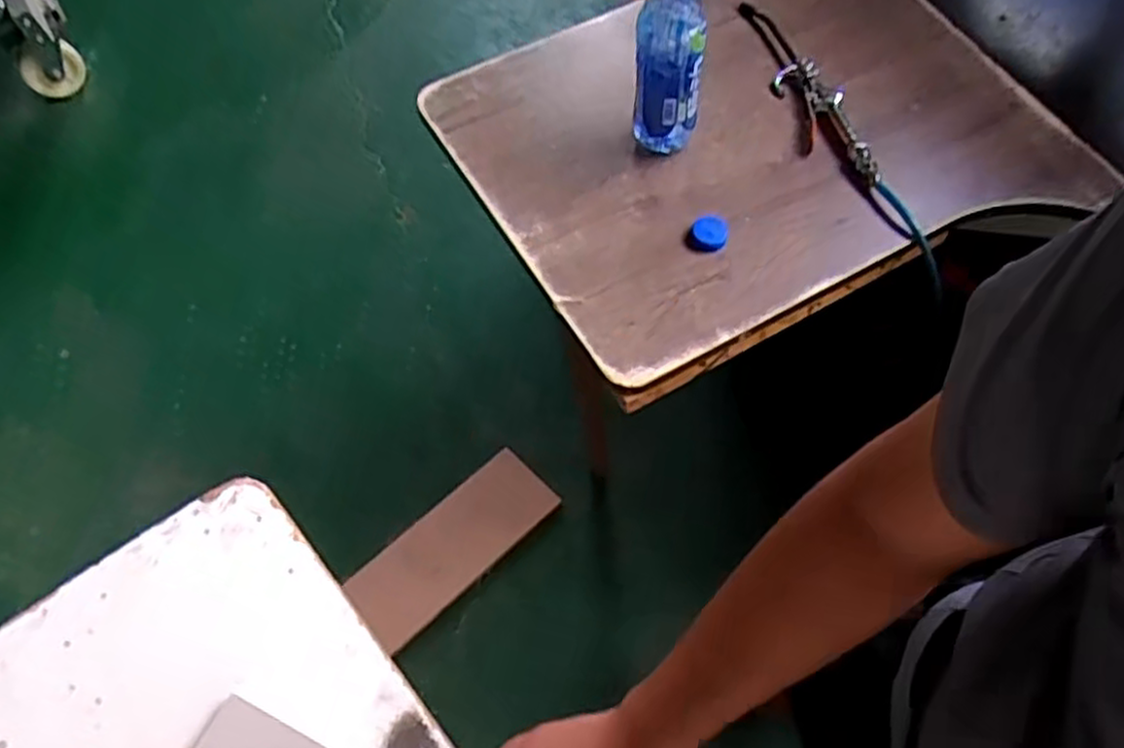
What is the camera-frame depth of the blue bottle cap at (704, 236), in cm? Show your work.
Edges: (685, 235), (729, 234)
Real size across the view ≈ 4.6 cm
Size in the image = √((729 − 685)² + (235 − 234)²) = 44 px
Focal length ≈ 760 px
Distance = focal length × real size / size in the image = 760 × 4.6 / 44 = 79.5 cm
